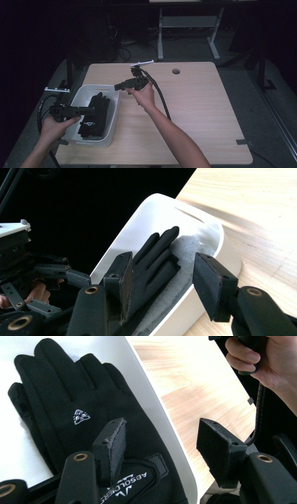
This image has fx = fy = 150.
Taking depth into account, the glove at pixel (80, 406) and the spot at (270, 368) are 27.5 cm apart.
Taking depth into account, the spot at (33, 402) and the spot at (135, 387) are 12.5 cm apart.
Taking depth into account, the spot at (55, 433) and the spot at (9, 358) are 15.4 cm apart.
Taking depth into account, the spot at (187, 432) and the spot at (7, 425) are 30.5 cm apart.
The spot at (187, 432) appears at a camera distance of 34.1 cm.
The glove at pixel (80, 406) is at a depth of 14.4 cm.
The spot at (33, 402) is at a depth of 13.4 cm.
